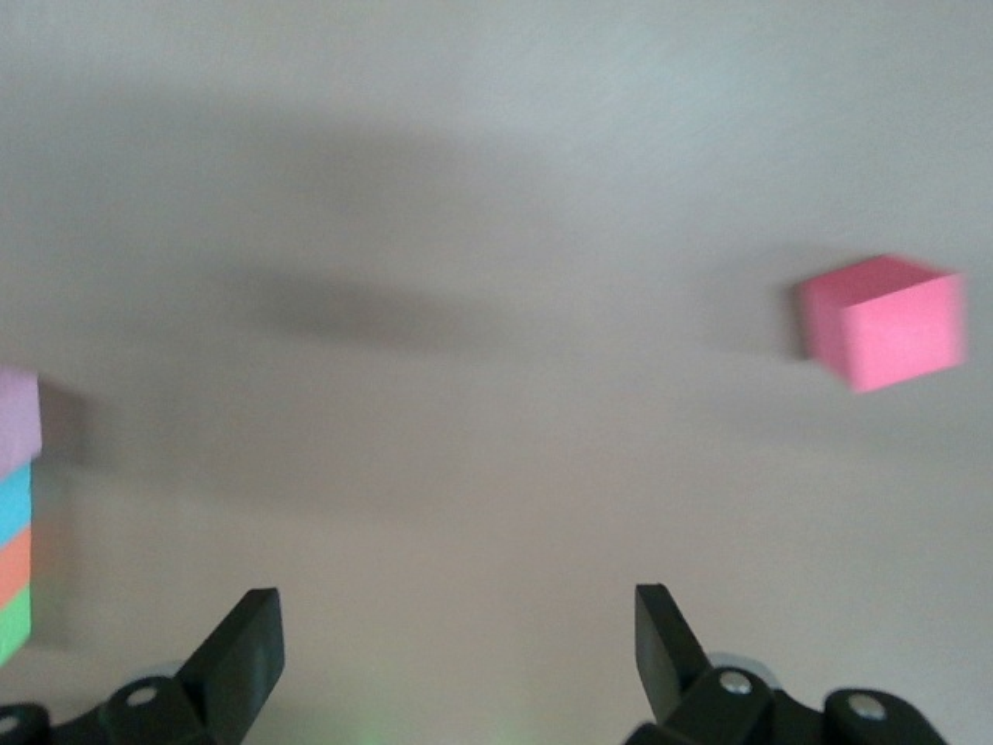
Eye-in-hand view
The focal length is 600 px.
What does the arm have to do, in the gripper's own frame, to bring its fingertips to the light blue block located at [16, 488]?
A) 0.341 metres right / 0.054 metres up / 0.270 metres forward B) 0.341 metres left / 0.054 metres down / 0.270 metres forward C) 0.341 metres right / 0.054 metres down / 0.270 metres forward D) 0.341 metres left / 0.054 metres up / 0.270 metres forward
B) 0.341 metres left / 0.054 metres down / 0.270 metres forward
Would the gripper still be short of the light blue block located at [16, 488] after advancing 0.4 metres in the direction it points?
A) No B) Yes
A) No
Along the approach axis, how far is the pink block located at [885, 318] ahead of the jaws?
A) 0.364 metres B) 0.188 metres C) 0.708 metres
B) 0.188 metres
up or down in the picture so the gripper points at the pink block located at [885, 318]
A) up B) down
A) up
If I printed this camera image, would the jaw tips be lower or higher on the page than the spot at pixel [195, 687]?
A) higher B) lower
A) higher
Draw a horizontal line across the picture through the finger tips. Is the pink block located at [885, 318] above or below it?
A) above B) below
A) above
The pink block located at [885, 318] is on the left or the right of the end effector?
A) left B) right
B) right
